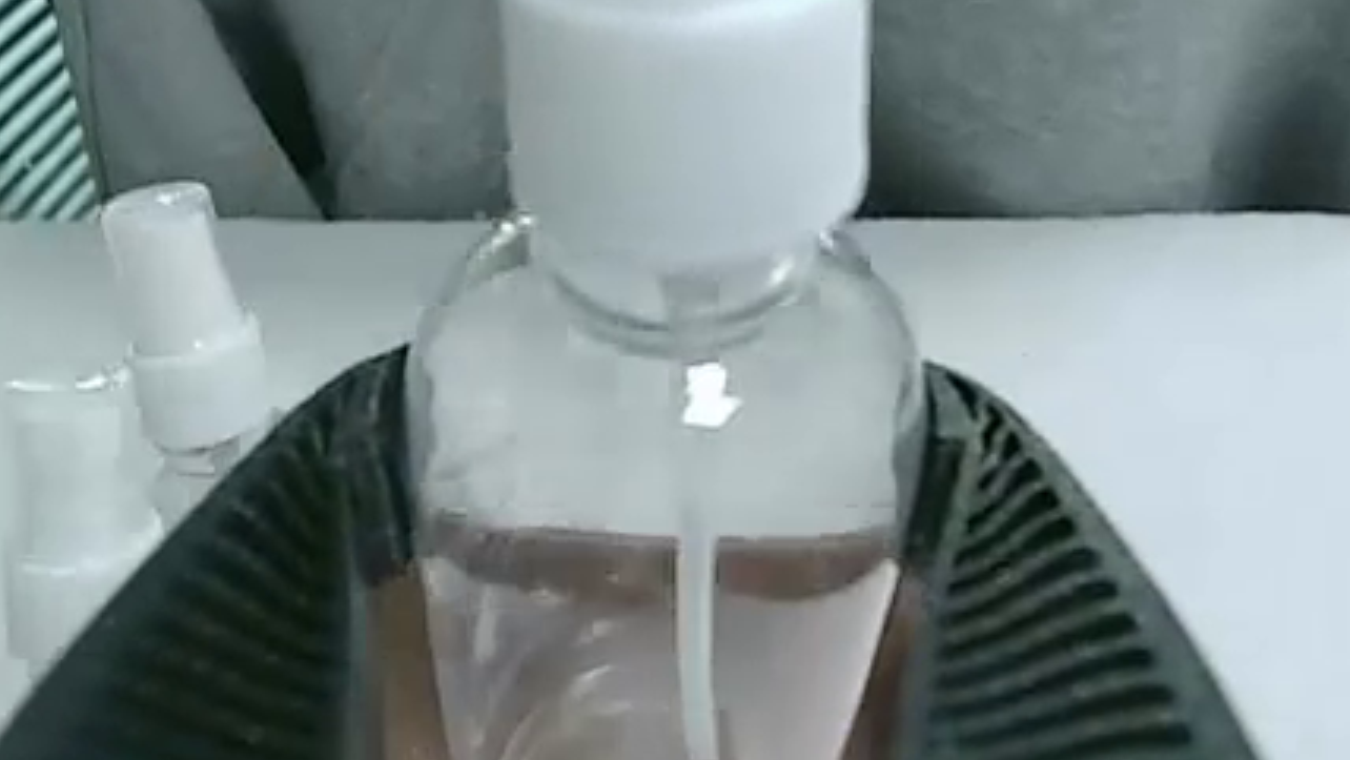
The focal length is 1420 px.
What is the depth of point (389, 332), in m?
0.428
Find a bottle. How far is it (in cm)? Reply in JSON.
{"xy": [197, 345], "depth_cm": 22.7}
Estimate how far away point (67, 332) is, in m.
0.454
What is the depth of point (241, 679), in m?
0.088
